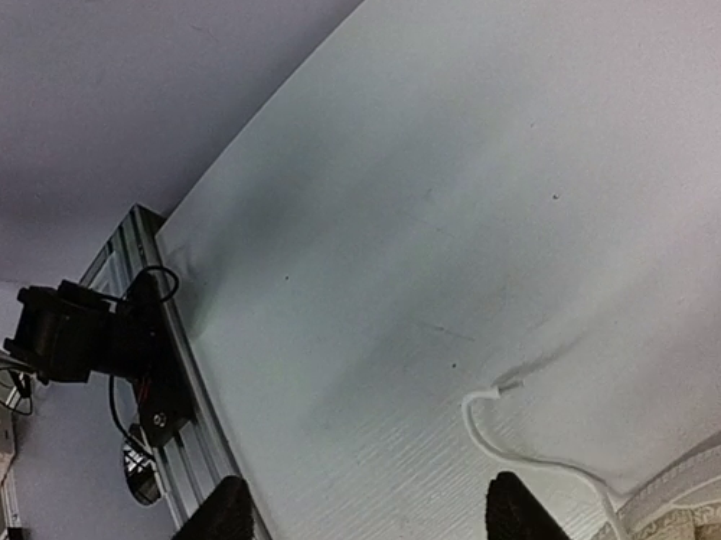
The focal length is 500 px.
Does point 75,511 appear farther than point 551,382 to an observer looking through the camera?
Yes

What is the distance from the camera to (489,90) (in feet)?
1.216

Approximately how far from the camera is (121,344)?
17.24 inches

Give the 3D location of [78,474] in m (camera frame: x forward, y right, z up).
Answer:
(0.524, -0.355, -0.261)

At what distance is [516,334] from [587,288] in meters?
0.053

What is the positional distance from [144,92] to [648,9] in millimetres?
495

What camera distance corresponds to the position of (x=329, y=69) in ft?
1.631

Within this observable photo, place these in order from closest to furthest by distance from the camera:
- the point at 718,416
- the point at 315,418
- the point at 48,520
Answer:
the point at 718,416, the point at 315,418, the point at 48,520

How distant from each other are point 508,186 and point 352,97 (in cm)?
19.9

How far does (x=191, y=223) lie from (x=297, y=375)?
9.95 inches

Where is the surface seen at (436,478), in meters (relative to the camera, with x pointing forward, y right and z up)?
(0.300, 0.048, -0.136)

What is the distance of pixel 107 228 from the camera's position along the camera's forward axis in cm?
56.5

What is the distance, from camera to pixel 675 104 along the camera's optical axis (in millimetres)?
278

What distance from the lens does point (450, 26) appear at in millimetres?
419

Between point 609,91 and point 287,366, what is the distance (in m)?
0.328

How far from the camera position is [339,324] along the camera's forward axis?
38.3 centimetres

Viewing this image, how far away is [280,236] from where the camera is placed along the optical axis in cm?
45.2

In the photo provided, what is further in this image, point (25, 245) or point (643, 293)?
point (25, 245)

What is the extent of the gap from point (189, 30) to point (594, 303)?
0.462 metres

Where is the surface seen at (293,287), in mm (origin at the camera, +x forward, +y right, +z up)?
(423, -57, -15)

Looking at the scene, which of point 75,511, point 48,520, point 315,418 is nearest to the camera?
point 315,418

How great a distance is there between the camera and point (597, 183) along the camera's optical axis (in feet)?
0.977

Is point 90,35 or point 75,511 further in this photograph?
point 75,511
